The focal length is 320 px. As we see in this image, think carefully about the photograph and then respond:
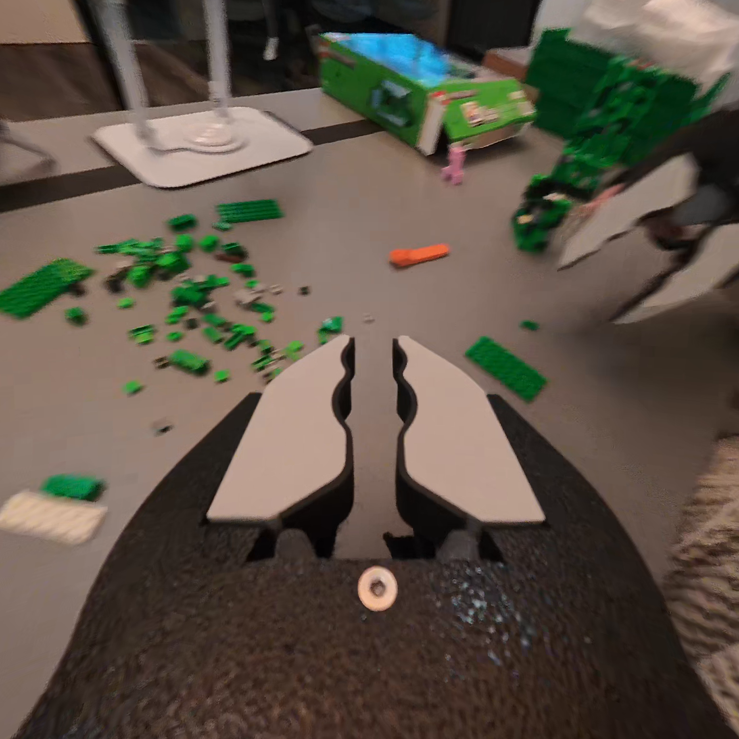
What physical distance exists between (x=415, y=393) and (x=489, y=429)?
0.023m

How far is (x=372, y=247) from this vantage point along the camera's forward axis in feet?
1.148

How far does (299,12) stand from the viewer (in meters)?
2.671

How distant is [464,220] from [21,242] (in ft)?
1.476

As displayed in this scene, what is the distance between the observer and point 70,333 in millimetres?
244

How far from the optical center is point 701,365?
0.311 meters

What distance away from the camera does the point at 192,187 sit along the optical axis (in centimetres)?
36.9

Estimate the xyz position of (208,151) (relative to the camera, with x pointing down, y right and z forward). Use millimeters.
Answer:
(-274, -201, 405)

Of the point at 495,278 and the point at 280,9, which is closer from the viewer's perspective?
the point at 495,278

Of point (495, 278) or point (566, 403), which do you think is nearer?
point (566, 403)

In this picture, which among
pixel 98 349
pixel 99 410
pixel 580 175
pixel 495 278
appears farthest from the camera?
pixel 580 175

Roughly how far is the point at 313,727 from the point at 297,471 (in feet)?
0.132

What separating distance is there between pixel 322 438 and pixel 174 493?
32mm

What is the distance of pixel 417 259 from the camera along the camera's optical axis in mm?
340

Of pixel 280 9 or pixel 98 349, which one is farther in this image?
pixel 280 9

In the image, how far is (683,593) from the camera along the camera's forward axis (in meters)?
0.195

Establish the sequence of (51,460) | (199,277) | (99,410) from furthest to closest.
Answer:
(199,277) → (99,410) → (51,460)

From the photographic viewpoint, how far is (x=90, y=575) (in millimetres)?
169

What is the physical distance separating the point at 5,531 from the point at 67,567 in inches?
1.59

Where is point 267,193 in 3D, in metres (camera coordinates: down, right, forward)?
(-0.210, -0.120, 0.384)

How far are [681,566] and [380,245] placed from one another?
0.354 metres

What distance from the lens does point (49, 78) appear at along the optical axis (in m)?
2.093

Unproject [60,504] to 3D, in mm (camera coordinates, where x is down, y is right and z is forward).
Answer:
(73, -168, 182)
